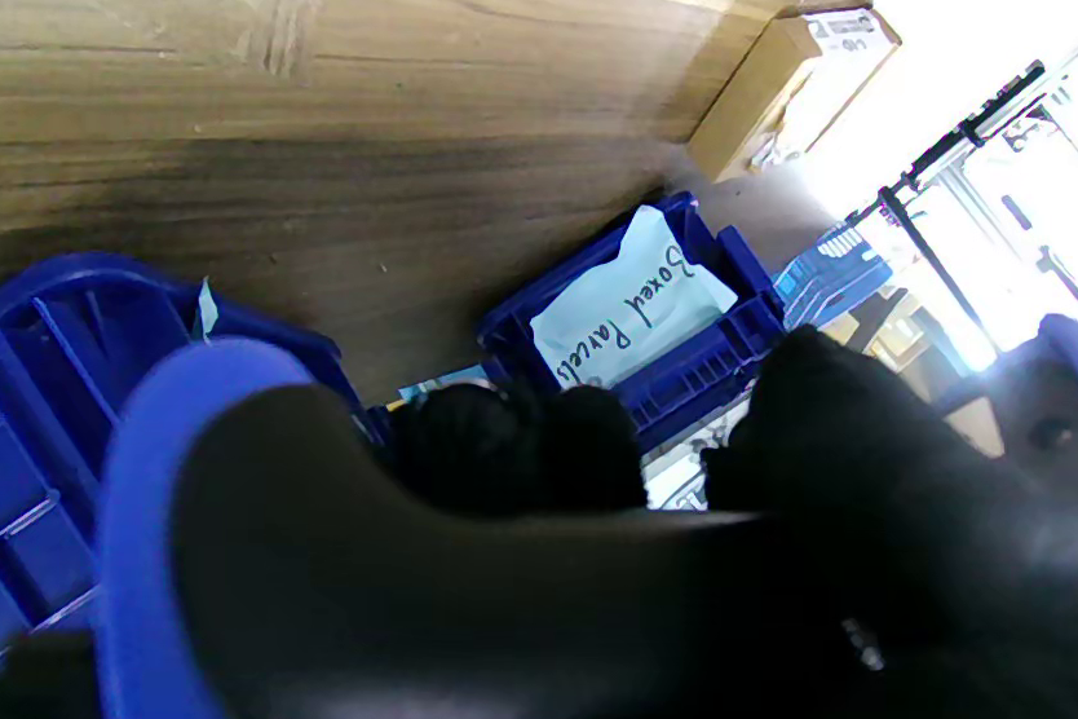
The camera is separated from the cardboard box by 40 cm.
The width across the white paper tag seen at (x=639, y=304) works out to 8 cm.
The white paper tag seen at (x=639, y=304) lies at roughly 51 cm from the camera.
